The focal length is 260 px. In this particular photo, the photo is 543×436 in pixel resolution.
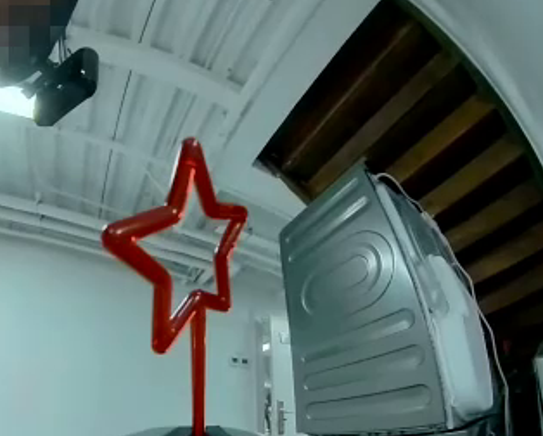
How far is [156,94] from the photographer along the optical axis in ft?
5.03

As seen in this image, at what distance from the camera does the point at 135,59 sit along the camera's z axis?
123.2 cm

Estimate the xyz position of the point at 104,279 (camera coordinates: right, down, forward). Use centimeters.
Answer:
(-140.7, 46.1, 189.8)

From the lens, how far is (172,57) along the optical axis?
4.484 feet

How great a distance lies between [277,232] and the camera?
2.40 meters

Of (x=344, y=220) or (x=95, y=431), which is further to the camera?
(x=95, y=431)

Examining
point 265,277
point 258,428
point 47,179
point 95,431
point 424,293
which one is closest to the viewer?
point 424,293

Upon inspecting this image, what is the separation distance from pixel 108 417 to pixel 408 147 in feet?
8.72

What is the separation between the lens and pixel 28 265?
1.56 meters

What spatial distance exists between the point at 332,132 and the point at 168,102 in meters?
0.99

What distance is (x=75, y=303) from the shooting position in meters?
1.62

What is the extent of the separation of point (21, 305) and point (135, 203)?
1265 millimetres

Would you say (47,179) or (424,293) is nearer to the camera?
(424,293)

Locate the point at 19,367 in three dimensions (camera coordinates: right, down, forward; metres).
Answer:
(-1.741, 0.943, 1.083)

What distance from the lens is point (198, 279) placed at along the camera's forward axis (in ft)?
7.76

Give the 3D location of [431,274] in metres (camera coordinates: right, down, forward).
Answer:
(0.454, 0.132, 0.712)

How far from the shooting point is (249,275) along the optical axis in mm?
2870

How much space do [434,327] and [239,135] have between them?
4.423 ft

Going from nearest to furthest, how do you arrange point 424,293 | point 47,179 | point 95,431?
point 424,293 → point 95,431 → point 47,179

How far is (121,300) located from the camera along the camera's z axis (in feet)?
6.17

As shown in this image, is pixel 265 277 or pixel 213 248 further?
pixel 265 277

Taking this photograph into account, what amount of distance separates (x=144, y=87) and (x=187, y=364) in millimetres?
2074

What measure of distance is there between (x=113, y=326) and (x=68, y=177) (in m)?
1.27
